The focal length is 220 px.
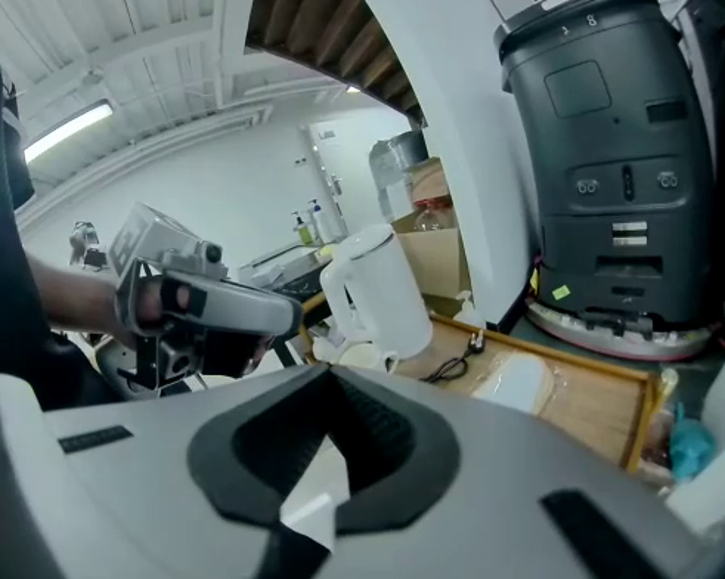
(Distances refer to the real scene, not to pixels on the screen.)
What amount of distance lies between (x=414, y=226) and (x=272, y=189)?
7.756 feet

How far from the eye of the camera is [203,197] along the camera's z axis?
2344mm

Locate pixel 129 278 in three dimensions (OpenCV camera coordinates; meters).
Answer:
(-0.174, -0.002, 0.116)

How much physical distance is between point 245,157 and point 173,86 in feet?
4.408

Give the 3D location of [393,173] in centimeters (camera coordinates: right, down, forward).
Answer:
(28.7, -99.3, 177.6)

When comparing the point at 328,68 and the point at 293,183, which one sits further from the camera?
the point at 293,183

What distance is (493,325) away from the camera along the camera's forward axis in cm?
81.3

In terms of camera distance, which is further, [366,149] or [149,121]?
[366,149]

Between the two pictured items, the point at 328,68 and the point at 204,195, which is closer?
the point at 328,68

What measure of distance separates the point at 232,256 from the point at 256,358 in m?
3.016

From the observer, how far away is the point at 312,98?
2.743 meters

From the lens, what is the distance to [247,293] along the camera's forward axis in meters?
0.129

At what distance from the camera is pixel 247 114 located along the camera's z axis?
2.146 metres

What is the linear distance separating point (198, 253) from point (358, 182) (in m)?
3.573

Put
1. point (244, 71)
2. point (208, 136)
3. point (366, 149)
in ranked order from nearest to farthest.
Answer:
point (244, 71) < point (208, 136) < point (366, 149)

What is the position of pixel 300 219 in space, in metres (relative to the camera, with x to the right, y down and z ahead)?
(-0.347, -0.393, 1.181)

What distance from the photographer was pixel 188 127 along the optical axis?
1.788 metres

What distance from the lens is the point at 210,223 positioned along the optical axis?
8.045 ft

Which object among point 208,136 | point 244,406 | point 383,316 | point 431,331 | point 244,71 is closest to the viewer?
point 244,406

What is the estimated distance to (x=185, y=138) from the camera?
1.872 m

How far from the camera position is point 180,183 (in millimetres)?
2164

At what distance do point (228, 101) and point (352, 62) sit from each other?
1500 mm

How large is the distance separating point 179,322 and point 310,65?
2.568 metres
